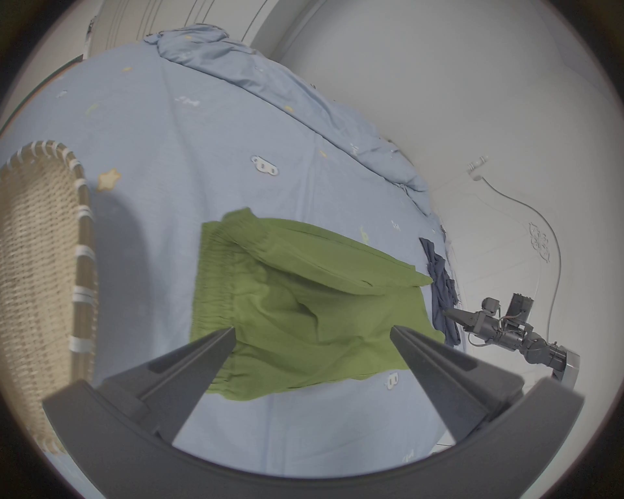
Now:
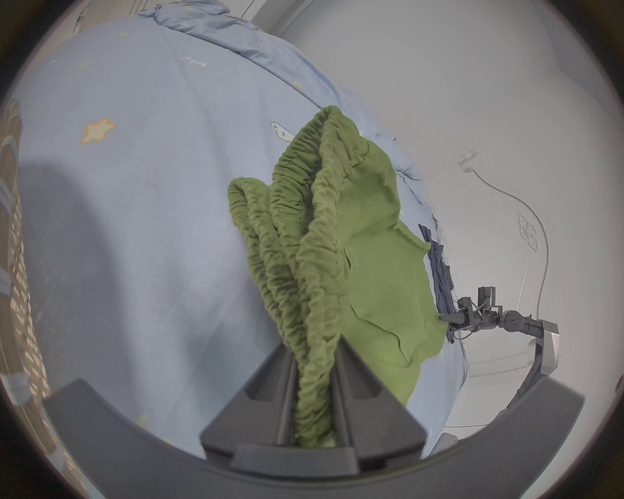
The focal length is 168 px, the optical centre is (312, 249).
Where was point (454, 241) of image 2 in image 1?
[465, 251]
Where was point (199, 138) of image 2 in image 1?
[184, 184]
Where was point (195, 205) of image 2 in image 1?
[179, 241]
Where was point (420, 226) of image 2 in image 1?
[421, 240]
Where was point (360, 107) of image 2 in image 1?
[357, 123]
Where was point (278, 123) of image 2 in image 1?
[259, 156]
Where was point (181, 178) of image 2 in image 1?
[169, 220]
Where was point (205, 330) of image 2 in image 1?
[179, 329]
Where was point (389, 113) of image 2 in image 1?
[395, 123]
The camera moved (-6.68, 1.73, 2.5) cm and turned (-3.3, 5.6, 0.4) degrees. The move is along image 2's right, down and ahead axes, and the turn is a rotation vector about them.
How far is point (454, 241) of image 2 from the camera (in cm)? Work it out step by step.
Match in image 1: (465, 251)
Lens distortion: too large to triangulate
Depth by eye: about 86.6 cm
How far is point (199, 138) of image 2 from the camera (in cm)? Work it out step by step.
Match in image 1: (184, 184)
Lens distortion: too large to triangulate
Depth by eye: about 12.3 cm
